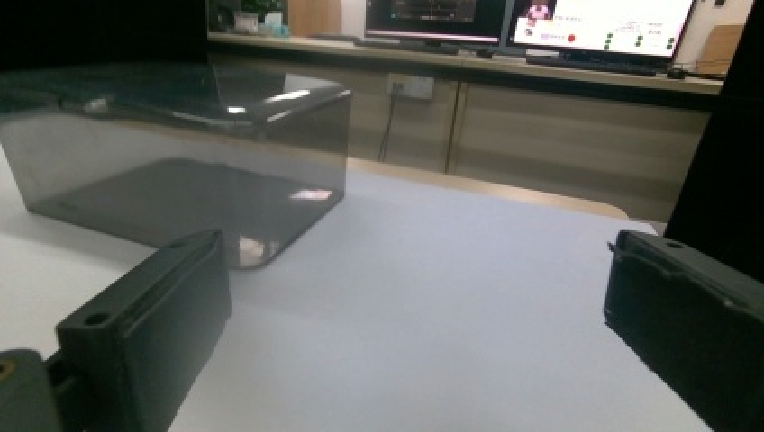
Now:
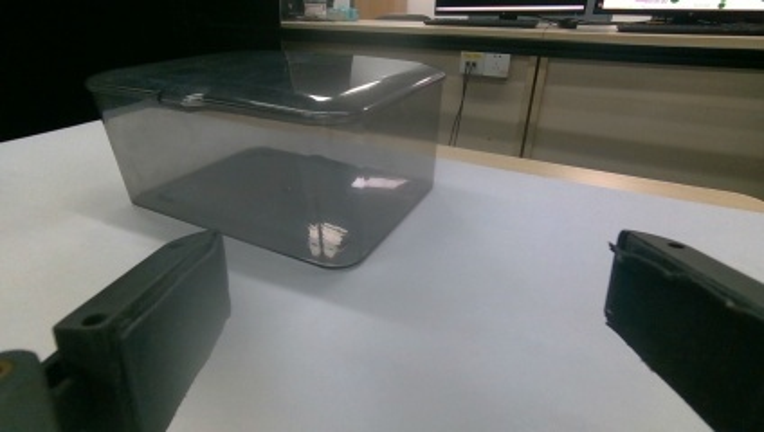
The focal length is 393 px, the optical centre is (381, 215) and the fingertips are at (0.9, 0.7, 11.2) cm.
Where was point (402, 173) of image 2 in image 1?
[312, 182]
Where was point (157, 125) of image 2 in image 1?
[59, 131]
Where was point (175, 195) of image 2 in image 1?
[78, 202]
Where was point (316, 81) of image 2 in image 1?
[226, 93]
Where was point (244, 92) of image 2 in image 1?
[150, 100]
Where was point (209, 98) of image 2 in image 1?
[113, 104]
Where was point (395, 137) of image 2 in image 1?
[301, 148]
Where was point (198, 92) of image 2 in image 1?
[101, 98]
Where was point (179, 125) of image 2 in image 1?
[83, 132]
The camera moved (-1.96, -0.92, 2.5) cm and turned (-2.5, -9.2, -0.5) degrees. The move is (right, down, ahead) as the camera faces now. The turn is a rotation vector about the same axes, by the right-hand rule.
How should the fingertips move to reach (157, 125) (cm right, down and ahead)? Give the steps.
In image 1: (59, 131)
Lens distortion: small
Corrected for the turn = (59, 131) rotated by (2.5, 9.2, 0.5) degrees = (151, 121)
Parallax in x = 151 - 157 = -6 px, too small to triangulate
Depth: about 26.4 cm
Right of the camera: about -15.2 cm
Down from the camera: about -6.1 cm
From the fingertips = (right, down, depth) - fingertips = (-15.2, -6.1, 26.4) - (0.9, 0.7, 11.2) = (-16.1, -6.8, 15.2) cm
Is that point where the fingertips would close? no
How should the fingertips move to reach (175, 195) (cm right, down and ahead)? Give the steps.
In image 1: (78, 202)
Lens distortion: small
Corrected for the turn = (78, 202) rotated by (2.5, 9.2, 0.5) degrees = (168, 185)
Parallax in y = 185 - 195 = -10 px
Pixels from centre = 185 - 215 = -30 px
Depth = (focal length * move down - pixels from centre * move ahead) / parallax = (393 * (-0.92) - (-30) * 2.5) / (-10) = (-361.56 - (-75)) / (-10) = -286.56 / (-10) = 28.7 cm
Right of the camera = (x - centre x) * depth / focal length = (175 - 381) * 28.7 / 393 = -15.0 cm
Down from the camera = (y - centre y) * depth / focal length = (195 - 215) * 28.7 / 393 = -1.5 cm
From the fingertips = (right, down, depth) - fingertips = (-15.0, -1.5, 28.7) - (0.9, 0.7, 11.2) = (-15.9, -2.2, 17.5) cm
Is that point where the fingertips would close? no
